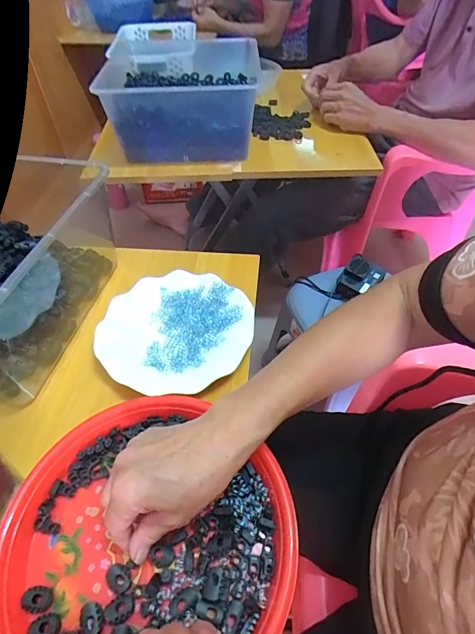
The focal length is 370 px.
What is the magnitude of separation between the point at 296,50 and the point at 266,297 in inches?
38.87

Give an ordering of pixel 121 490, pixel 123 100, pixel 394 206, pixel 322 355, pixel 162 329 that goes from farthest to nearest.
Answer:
pixel 394 206 → pixel 123 100 → pixel 162 329 → pixel 322 355 → pixel 121 490

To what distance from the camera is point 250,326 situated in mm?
450

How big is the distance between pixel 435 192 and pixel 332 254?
285mm

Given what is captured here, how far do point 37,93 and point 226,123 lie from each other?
1.03 m

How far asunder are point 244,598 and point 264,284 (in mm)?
980

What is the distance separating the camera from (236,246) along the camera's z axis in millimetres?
1136

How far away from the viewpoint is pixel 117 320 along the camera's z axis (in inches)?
18.09

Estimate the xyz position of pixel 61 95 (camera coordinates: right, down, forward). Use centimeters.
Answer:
(-65.6, -82.7, 137.7)

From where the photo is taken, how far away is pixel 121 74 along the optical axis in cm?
82.0

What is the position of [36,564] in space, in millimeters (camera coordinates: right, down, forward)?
(-169, 208, 310)

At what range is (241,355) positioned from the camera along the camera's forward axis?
16.97 inches

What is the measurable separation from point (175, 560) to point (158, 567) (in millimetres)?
15

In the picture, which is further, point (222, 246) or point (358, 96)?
point (222, 246)

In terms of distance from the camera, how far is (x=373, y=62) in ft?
3.36

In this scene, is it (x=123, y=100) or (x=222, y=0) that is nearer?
(x=123, y=100)

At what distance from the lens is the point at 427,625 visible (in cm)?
26.2

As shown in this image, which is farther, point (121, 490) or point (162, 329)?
point (162, 329)

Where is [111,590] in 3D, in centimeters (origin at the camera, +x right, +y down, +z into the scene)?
(-10.1, 21.9, 29.6)

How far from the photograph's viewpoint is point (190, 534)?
31.9cm

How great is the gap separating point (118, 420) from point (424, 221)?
92.4 cm

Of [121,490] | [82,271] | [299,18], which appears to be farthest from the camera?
[299,18]

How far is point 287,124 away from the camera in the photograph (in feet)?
2.78
